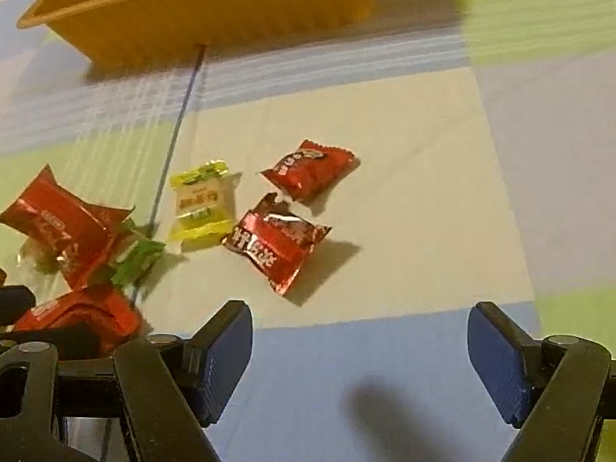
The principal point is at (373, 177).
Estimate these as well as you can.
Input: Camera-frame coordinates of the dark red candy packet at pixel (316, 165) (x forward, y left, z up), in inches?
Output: (10.4, 0.9, 0.2)
